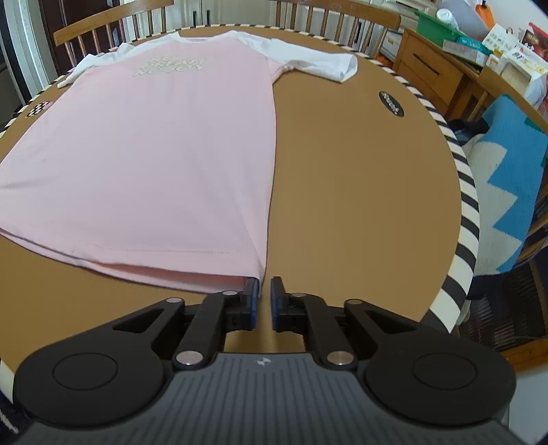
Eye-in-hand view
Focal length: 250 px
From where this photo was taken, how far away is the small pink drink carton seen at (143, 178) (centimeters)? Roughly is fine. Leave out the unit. Not visible
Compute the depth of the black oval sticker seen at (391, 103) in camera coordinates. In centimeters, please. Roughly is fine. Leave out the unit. 34
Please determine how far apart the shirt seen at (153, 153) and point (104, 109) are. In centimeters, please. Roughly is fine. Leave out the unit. 16
